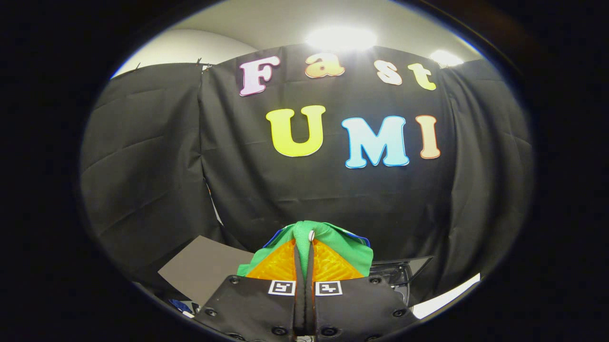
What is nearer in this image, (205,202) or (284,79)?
(284,79)

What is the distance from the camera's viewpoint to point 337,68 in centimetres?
66.8

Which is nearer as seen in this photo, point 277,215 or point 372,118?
point 372,118

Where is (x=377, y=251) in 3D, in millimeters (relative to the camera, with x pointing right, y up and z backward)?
(487, -609, -918)

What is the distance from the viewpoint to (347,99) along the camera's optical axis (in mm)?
720

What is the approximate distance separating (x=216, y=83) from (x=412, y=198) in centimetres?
155.0

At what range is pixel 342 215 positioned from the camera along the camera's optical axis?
2.868 feet

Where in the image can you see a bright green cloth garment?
(347, 247)

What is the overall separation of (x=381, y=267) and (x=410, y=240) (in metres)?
0.82

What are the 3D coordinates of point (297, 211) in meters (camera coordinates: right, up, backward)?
(-0.070, -0.234, -0.914)

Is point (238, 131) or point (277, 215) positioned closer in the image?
point (238, 131)

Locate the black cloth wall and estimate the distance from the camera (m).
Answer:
[333,190], 0.850 m

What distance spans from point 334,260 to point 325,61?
3.367 ft

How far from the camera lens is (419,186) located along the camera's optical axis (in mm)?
770

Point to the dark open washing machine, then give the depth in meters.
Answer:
(399,273), 0.297 meters

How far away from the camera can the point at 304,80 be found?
2.355 feet

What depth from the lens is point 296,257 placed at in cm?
10.3

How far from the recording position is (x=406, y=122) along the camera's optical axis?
69.3cm

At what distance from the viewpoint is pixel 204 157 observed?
83.3 centimetres

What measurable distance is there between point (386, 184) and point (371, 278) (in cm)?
82.9
